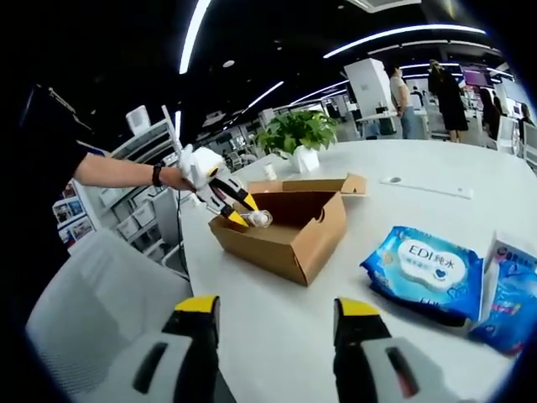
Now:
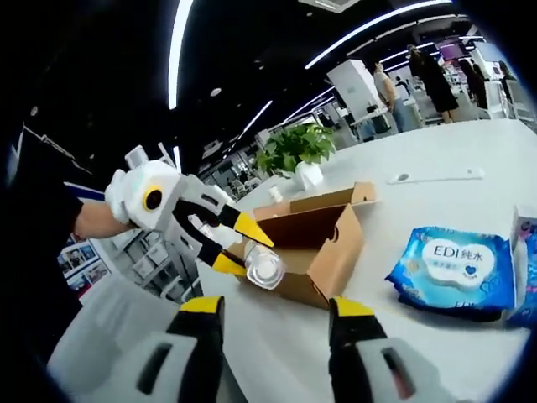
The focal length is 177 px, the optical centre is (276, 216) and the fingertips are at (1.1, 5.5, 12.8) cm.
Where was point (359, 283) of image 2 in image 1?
[336, 265]
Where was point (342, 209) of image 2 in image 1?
[332, 195]
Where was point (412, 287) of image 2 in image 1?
[383, 276]
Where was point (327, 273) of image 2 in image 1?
[308, 249]
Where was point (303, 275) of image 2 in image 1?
[286, 246]
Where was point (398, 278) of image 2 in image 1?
[372, 265]
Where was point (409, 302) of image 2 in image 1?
[379, 290]
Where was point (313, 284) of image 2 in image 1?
[294, 256]
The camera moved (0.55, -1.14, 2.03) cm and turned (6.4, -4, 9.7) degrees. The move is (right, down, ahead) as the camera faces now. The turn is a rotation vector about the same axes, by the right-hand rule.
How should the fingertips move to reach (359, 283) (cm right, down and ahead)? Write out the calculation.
Same point in image 1: (336, 265)
Lens distortion: too large to triangulate
Depth by eye ≈ 24.2 cm
Right of the camera ≈ 13.1 cm
Down from the camera ≈ 10.6 cm
From the fingertips = (right, down, depth) − fingertips = (13.1, 10.6, 24.2) − (1.1, 5.5, 12.8) = (12.0, 5.1, 11.4) cm
Between the fingers? no
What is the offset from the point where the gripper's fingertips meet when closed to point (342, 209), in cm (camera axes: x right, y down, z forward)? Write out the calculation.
Same point in image 1: (332, 195)
Lens distortion: small
Without the rotation = (332, 195) rotated by (-6.4, 4, -9.7) degrees = (342, 204)
Parallax in y = 204 − 209 = -5 px, too small to triangulate
Depth by eye ≈ 29.8 cm
Right of the camera ≈ 11.8 cm
Down from the camera ≈ -1.2 cm
From the fingertips = (right, down, depth) − fingertips = (11.8, -1.2, 29.8) − (1.1, 5.5, 12.8) = (10.7, -6.7, 17.0) cm
Between the fingers? no
